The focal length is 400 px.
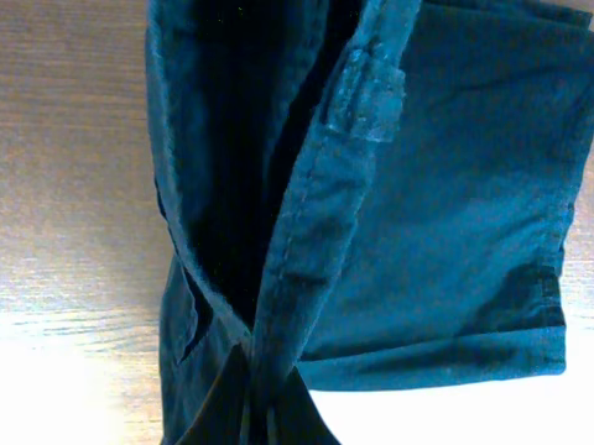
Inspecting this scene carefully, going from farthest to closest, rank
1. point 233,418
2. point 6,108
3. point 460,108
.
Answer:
1. point 460,108
2. point 6,108
3. point 233,418

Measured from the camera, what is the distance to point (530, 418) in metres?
0.366

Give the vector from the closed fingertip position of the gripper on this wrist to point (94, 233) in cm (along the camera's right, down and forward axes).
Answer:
(-14.1, -2.6, 19.1)

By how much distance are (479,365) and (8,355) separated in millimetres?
378

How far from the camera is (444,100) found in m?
0.307

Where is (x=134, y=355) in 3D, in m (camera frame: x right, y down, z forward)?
(-0.128, 0.104, 0.304)

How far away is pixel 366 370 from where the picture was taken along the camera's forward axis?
13.00 inches

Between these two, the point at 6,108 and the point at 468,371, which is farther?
the point at 468,371

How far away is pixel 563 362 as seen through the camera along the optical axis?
1.177 ft

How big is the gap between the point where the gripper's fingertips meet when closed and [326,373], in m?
0.248

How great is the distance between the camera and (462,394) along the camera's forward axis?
1.155ft

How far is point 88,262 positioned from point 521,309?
0.345 m

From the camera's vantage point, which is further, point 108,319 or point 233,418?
point 108,319

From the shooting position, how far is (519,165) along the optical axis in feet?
1.058

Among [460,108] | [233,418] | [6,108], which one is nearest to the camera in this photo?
[233,418]

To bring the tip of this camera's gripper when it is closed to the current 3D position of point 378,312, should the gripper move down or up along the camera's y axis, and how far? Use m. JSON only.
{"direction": "down", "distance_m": 0.036}

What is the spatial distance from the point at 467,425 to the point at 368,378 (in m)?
0.105

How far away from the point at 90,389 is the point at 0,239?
0.135m

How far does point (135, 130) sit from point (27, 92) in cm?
7.8

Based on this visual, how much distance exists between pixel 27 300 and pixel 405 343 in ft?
0.970

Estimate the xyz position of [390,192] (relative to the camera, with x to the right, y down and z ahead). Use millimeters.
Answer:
(70, -23, 311)

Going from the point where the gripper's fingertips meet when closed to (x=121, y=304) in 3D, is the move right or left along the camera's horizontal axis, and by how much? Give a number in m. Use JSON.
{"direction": "left", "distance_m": 0.125}

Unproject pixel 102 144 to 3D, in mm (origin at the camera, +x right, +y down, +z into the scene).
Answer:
(-140, -56, 277)

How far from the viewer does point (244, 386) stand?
0.072 metres

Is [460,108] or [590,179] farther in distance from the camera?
[590,179]

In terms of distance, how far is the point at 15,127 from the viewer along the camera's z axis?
266 millimetres

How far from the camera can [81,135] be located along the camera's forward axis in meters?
0.274
